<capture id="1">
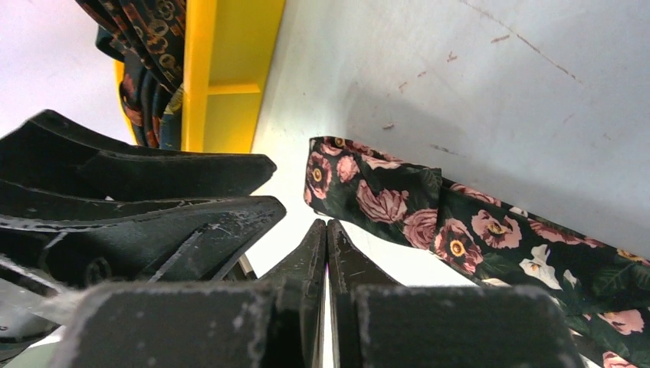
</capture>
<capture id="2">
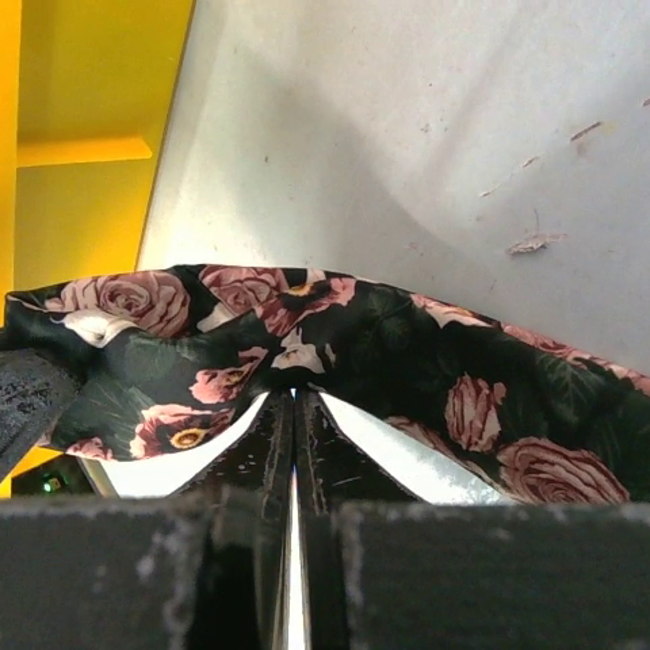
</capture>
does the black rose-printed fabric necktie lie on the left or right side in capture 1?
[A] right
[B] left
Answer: [A]
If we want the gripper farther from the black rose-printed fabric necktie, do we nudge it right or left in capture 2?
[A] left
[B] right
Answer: [B]
